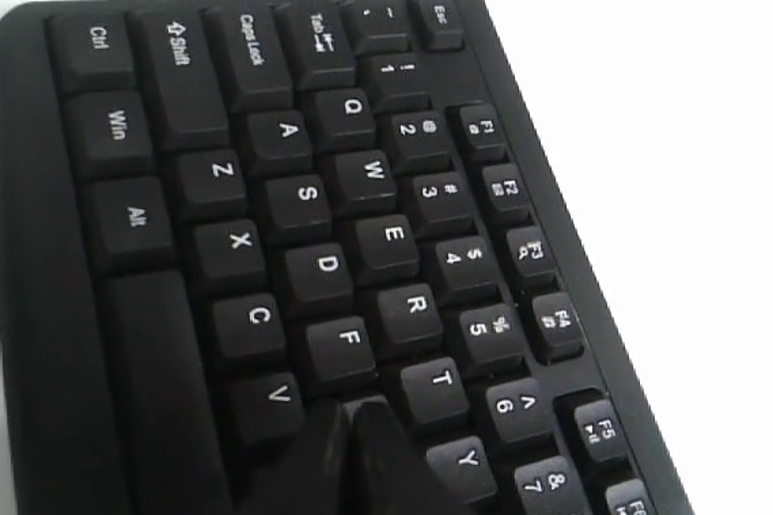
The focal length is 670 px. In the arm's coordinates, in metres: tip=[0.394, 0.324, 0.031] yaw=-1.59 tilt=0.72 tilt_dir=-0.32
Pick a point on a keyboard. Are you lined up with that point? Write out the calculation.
Keyboard: pixel (303, 204)
Going straight down, the gripper lands at: (318, 491)
Error right in the picture ≈ -0.005 m
Error up in the picture ≈ 0.067 m
Picture right, in the arm's axes = (cos(yaw), sin(yaw)) = (cos(-1.59), sin(-1.59)) = (-0.019, -1.000)
Picture up, in the arm's axes = (-sin(yaw), cos(yaw)) = (1.000, -0.019)
Move = error right × picture right + error up × picture up = -0.005 × (-0.019, -1.000) + 0.067 × (1.000, -0.019) = (0.067, 0.004) m
Goal = tip + move = (0.394, 0.324) + (0.067, 0.004) = (0.461, 0.328) m
Length of the move = √(0.067² + 0.004²) = 0.067 m
Lined up (within 0.02 m)? 0.067 ≥ 0.02, so no
